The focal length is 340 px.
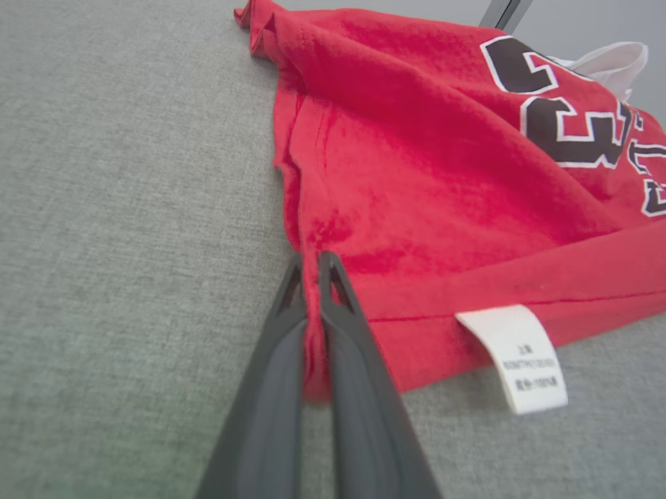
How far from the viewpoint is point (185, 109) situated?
0.512ft

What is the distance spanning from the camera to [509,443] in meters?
0.105

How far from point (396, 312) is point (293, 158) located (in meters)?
0.075

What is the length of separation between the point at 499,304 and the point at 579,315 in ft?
0.118

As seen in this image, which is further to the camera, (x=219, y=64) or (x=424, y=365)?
(x=219, y=64)

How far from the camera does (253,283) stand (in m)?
0.112

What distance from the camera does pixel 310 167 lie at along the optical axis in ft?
0.470

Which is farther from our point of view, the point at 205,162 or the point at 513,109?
the point at 513,109

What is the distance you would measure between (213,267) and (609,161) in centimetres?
20.8

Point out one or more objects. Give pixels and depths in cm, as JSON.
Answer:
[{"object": "label", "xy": [522, 361], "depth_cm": 9.5}, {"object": "shirt", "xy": [435, 174], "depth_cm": 17.0}]

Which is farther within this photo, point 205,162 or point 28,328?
point 205,162

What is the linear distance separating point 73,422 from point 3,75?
0.165 metres

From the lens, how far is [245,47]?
212 millimetres

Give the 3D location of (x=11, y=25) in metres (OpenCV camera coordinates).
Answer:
(-0.182, -0.127, 0.173)

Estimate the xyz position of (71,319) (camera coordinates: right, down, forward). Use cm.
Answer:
(-7.3, 2.0, 9.2)

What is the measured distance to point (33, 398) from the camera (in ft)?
0.265

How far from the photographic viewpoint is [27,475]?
0.239 feet

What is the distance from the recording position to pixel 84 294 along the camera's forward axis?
0.317ft
